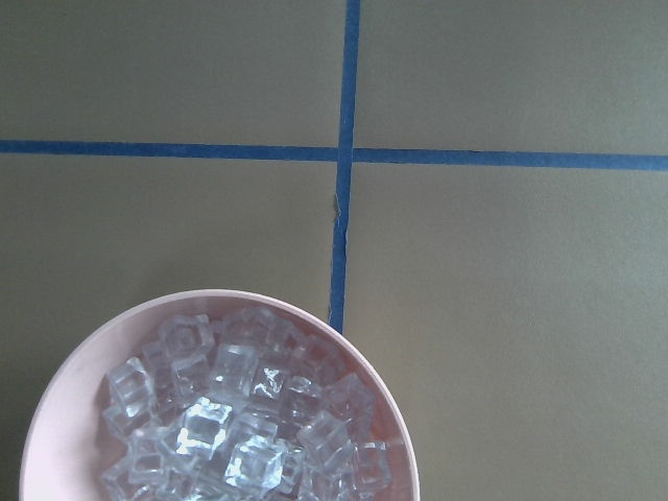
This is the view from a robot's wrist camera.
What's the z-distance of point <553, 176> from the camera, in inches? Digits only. 13.0
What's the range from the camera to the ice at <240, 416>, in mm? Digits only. 268
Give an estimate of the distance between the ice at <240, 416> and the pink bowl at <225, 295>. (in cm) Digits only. 7.4
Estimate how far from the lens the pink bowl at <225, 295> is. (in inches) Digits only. 9.6
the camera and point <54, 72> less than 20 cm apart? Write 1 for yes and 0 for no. 0
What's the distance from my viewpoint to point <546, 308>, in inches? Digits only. 12.8
